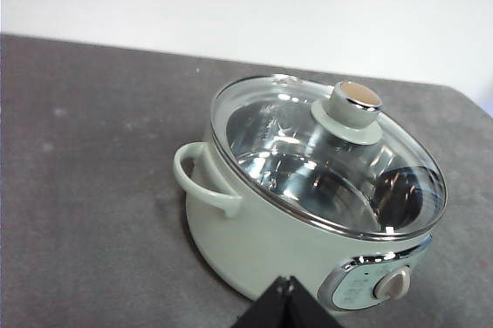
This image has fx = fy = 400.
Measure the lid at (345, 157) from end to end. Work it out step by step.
Physical span ≈ 23.3 cm
Edge pixels: (211, 124), (444, 182)
Span in the image = √((444 - 211)² + (182 - 124)²) = 240 px
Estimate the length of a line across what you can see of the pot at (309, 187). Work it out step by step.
Physical span ≈ 23.7 cm
Edge pixels: (173, 171), (442, 211)
Span in the image = √((442 - 173)² + (211 - 171)²) = 272 px
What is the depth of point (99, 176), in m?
0.449
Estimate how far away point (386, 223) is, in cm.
42.8
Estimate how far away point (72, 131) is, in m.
0.489
